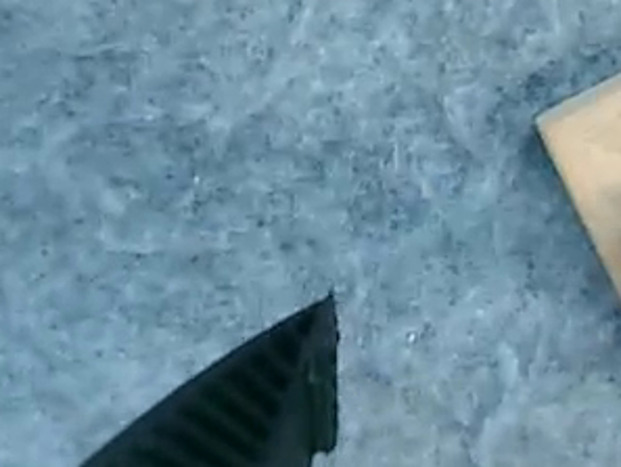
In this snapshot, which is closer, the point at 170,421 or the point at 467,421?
the point at 170,421

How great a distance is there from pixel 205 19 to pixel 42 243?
1.59 inches

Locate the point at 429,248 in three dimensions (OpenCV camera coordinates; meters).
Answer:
(0.017, 0.002, 0.134)

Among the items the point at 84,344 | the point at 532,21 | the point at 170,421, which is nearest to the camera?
the point at 170,421

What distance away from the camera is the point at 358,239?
135mm

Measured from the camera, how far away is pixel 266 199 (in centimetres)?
13.5

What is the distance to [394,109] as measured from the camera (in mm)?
129

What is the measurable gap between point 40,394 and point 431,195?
66 millimetres

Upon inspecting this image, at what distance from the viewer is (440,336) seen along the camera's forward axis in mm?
138

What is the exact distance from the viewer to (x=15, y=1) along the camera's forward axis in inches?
5.10

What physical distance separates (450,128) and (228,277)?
0.127 feet

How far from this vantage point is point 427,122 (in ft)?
0.423

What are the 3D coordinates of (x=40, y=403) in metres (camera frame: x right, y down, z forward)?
(-0.040, 0.025, 0.148)

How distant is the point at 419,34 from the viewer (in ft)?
0.411

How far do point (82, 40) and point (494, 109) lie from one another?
5.7cm

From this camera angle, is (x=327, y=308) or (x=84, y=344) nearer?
(x=327, y=308)

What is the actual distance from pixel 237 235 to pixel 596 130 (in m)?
0.052

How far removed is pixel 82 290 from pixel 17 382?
0.060 ft

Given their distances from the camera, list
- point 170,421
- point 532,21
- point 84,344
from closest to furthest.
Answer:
point 170,421
point 532,21
point 84,344

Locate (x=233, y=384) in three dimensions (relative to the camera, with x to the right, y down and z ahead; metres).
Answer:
(-0.009, 0.017, 0.110)

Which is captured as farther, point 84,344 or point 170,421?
point 84,344

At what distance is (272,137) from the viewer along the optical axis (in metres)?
0.132

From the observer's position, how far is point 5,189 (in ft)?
0.452
